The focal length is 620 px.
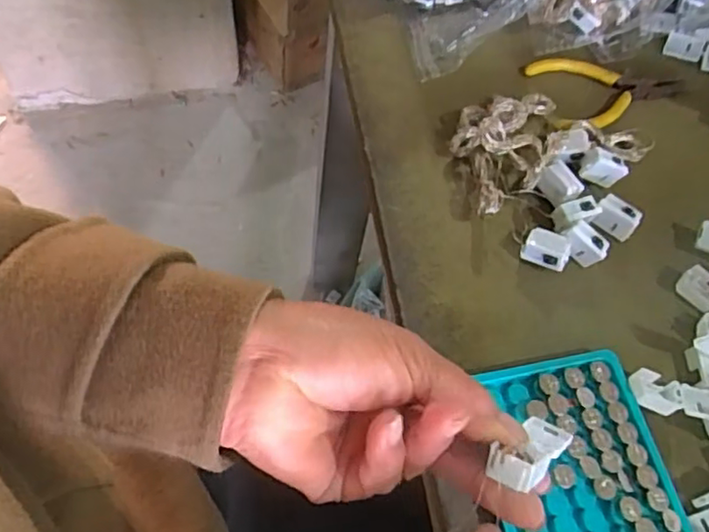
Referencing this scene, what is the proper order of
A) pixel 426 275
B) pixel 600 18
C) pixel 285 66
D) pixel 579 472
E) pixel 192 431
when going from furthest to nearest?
pixel 285 66
pixel 600 18
pixel 426 275
pixel 579 472
pixel 192 431

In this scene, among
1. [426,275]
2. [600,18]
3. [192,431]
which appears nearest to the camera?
[192,431]

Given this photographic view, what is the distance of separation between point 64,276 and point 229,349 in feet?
0.238

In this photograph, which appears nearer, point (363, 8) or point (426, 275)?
point (426, 275)

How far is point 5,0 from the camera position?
1.013 m

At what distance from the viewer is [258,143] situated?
4.141 ft

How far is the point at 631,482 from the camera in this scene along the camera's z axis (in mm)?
314

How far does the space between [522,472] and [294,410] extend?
8.6cm

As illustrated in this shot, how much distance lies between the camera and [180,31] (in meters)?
1.123

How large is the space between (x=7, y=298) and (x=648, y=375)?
0.316 m

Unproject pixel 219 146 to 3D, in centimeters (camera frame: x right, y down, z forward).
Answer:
(-27.8, -24.5, 126.3)

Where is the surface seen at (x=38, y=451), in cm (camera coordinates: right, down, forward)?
(-16.4, 9.7, 32.0)

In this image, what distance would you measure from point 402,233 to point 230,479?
0.241 meters

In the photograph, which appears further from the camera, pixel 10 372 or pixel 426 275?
pixel 426 275

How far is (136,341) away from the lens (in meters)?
0.229

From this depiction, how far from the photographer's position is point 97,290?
0.756 feet

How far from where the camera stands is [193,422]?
0.728ft

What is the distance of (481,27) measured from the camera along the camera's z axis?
43.8cm

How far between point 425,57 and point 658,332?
0.244 metres

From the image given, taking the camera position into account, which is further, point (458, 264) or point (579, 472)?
point (458, 264)

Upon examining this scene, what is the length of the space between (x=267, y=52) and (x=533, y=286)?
3.274 feet

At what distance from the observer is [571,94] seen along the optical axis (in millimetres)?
454

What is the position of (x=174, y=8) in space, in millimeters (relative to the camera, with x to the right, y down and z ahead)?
(-318, -455, 1087)
